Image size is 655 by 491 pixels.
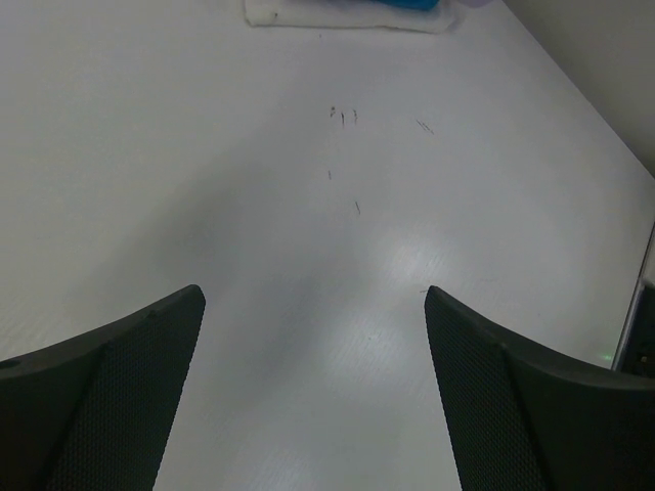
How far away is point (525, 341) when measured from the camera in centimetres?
9.6

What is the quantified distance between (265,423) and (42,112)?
10.09 inches

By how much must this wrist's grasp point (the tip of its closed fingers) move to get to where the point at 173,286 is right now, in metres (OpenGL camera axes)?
(-0.099, -0.009, -0.123)

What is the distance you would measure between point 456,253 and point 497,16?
0.305 meters

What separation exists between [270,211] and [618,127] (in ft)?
1.736

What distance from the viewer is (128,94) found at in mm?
284

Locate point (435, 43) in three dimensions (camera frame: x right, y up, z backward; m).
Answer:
(0.114, 0.217, -0.420)

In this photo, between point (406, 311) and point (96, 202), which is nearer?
point (96, 202)

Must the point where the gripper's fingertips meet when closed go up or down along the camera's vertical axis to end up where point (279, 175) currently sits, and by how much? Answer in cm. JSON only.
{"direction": "up", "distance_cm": 7.5}

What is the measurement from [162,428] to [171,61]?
27.8cm

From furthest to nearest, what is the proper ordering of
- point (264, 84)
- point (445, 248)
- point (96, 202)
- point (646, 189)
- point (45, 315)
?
point (646, 189)
point (445, 248)
point (264, 84)
point (96, 202)
point (45, 315)

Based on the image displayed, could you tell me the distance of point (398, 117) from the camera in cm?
38.1

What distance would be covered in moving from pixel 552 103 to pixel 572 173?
0.089m

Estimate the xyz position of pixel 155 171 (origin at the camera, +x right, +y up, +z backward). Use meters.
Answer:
(-0.121, 0.055, -0.282)

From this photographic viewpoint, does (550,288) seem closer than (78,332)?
No

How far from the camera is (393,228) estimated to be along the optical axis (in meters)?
0.355

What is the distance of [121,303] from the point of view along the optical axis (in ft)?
0.845

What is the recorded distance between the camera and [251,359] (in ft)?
0.932

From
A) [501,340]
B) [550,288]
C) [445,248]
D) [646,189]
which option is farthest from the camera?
[646,189]

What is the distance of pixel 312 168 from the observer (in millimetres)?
333

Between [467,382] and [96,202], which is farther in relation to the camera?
[96,202]

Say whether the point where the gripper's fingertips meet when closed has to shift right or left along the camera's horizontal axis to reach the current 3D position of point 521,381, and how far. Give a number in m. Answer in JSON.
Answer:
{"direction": "right", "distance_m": 0.043}

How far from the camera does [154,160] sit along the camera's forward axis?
28.3 cm

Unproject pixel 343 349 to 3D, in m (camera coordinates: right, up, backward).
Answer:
(0.012, -0.078, -0.314)

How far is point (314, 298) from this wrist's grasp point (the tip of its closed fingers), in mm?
164

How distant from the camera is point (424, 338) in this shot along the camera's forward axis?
0.346 meters

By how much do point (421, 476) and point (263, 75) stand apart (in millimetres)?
351
